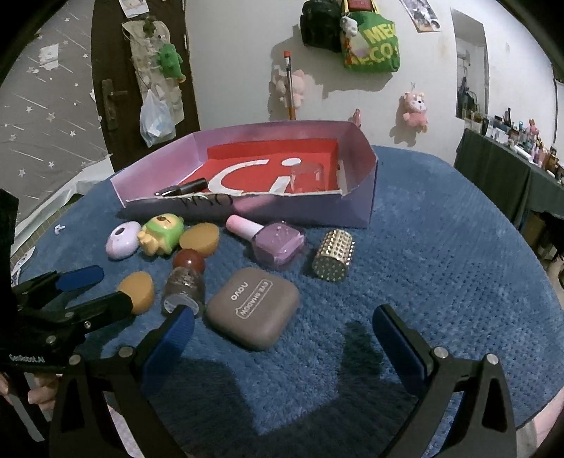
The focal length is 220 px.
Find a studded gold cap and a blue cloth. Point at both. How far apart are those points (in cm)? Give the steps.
Studded gold cap: pixel (331, 261), depth: about 13.9 cm
Blue cloth: pixel (437, 253), depth: about 15.8 cm
Offset in the image plane: about 10.7 cm
Depth offset = 15.8 - 13.9 = 1.9 cm
Total distance = sqrt(offset in the image plane^2 + depth offset^2) = sqrt(10.7^2 + 1.9^2) = 10.9 cm
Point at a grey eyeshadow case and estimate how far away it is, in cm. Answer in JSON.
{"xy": [253, 307], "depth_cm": 11.8}
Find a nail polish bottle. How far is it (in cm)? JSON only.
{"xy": [277, 242], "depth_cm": 16.1}
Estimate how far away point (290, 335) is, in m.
0.121
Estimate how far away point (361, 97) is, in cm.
99.7
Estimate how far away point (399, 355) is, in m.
0.074
